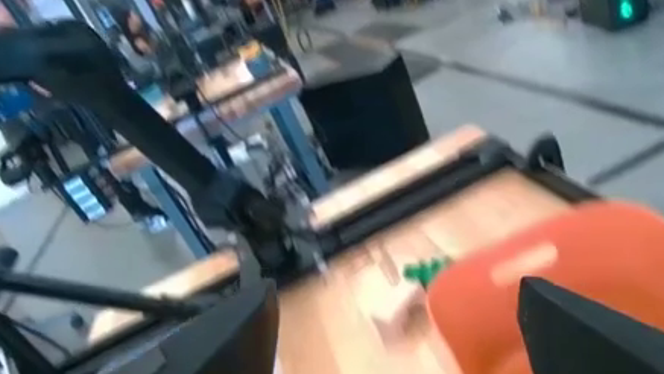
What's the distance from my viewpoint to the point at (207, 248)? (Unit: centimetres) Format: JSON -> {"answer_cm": 202.0}
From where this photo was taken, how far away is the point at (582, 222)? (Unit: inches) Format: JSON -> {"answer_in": 14.9}
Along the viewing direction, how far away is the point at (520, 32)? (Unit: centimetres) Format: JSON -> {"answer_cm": 373.8}
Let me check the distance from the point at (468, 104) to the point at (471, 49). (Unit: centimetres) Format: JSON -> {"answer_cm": 101.7}
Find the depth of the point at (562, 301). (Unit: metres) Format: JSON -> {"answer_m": 0.087}
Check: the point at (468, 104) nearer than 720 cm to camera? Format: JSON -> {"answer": true}
